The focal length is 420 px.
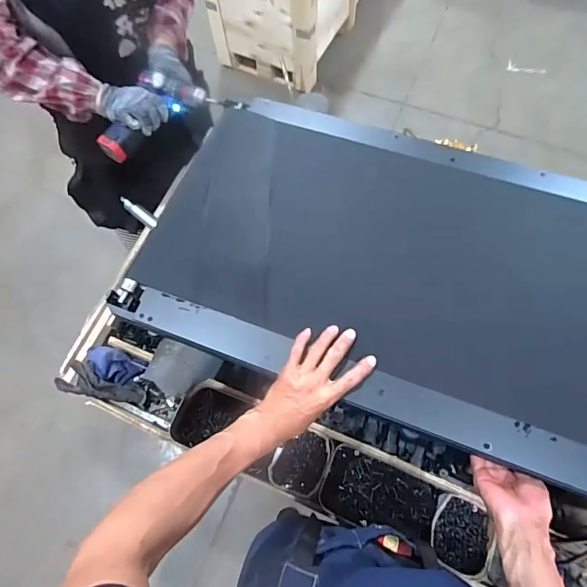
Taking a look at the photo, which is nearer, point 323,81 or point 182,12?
point 182,12

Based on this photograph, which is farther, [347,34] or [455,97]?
[347,34]

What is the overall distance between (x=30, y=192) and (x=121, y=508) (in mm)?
1782

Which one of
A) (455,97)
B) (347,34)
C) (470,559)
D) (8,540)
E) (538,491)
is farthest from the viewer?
(347,34)

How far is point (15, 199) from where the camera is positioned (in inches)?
68.14

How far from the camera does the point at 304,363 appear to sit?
573mm

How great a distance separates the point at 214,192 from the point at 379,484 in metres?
0.64

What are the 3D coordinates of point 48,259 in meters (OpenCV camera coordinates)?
(-1.049, -0.144, 1.779)

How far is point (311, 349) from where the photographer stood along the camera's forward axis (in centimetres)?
58.1

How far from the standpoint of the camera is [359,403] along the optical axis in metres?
0.58

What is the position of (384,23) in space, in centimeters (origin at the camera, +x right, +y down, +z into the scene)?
(46.6, -137.8, 212.0)

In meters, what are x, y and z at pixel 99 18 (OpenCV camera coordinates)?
(-0.364, -0.515, 0.778)

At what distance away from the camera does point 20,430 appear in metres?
1.62

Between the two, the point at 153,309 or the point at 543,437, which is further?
the point at 153,309

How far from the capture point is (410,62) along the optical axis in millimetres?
2029

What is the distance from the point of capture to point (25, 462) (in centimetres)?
163.4

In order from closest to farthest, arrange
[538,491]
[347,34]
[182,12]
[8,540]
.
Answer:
[538,491] < [182,12] < [8,540] < [347,34]

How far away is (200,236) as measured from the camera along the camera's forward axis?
2.292ft

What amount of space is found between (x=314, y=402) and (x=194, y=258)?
30.8 centimetres

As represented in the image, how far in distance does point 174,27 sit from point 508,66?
1.88m

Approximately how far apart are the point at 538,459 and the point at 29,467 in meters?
1.81

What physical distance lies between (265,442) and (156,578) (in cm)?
108.8

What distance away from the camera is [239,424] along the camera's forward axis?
1.800 feet
